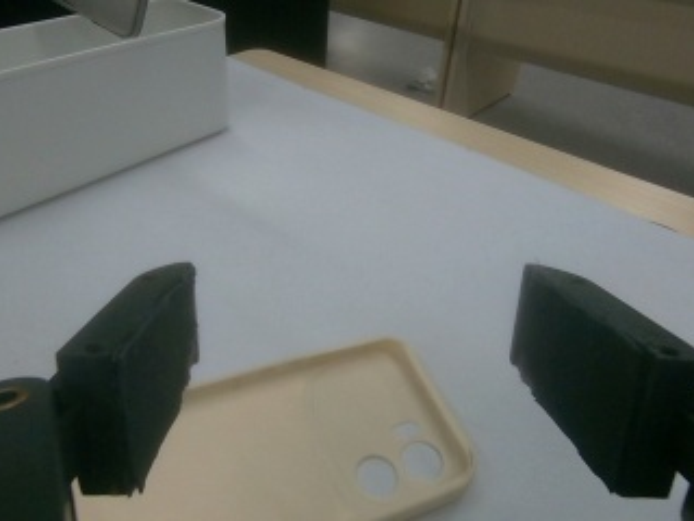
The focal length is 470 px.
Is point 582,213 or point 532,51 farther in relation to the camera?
point 532,51

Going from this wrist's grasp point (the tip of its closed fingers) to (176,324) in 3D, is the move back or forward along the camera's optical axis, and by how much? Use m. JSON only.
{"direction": "back", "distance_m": 0.029}

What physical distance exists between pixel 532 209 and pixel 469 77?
5.513ft

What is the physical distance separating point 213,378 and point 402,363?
92 mm

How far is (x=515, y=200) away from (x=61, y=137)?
12.88 inches

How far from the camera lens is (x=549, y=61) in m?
1.562

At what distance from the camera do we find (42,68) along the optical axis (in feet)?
0.931

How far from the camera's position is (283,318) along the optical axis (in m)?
0.261

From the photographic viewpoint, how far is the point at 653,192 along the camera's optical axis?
1.354ft

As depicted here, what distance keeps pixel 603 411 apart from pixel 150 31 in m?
0.455

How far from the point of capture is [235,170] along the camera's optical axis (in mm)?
376

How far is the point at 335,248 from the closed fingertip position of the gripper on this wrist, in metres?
0.195

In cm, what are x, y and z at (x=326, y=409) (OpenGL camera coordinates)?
(-1.0, -6.9, -21.9)

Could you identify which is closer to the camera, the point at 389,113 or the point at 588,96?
the point at 389,113

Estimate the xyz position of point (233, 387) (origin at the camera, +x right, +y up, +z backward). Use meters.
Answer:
(-0.055, -0.061, -0.223)

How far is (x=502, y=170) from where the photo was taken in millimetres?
390

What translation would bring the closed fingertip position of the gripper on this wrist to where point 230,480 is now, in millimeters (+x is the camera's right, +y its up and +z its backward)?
(-49, -85, -79)

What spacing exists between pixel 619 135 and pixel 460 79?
0.685m

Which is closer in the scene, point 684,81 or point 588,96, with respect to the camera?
point 684,81

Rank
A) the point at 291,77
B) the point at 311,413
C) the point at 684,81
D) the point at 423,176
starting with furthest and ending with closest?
the point at 684,81 → the point at 291,77 → the point at 423,176 → the point at 311,413

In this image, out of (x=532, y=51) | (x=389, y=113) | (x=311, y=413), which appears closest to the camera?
(x=311, y=413)

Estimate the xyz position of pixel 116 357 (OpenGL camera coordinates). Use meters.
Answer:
(-0.031, -0.013, -0.062)

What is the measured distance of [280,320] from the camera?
0.852 ft

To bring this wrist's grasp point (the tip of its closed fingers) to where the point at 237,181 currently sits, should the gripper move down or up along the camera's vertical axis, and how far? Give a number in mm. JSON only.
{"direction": "up", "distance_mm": 68}

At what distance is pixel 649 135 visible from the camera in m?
1.942

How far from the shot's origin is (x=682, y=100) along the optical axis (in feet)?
4.506

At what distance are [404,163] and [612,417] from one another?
0.333 meters
